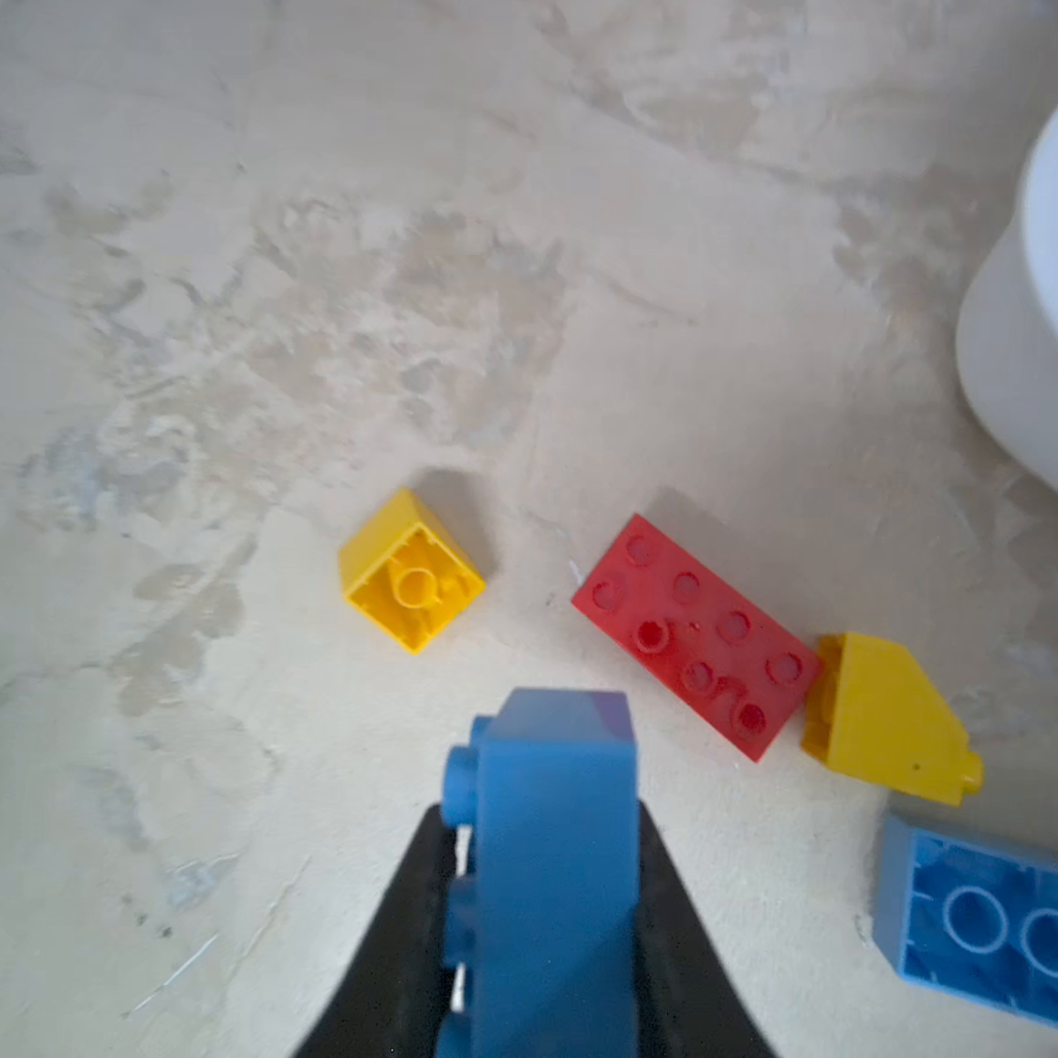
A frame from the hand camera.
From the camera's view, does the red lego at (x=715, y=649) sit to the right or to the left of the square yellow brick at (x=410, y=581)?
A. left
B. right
B. right
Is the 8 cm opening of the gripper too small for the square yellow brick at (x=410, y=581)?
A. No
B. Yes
A. No
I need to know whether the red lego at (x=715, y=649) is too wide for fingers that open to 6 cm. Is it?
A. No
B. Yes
A. No
